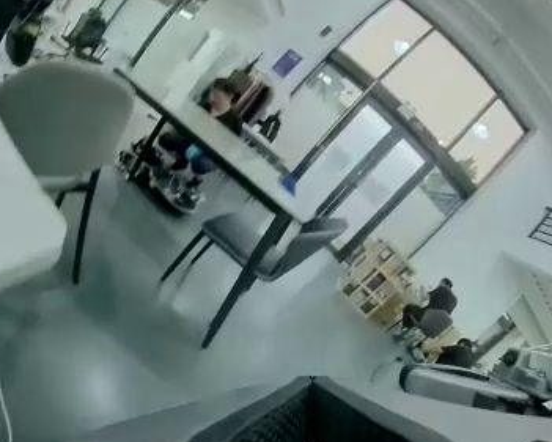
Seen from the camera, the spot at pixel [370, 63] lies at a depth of 3.5 m.
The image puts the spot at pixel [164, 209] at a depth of 1.7 m.
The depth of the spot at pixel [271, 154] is 3.2 m.
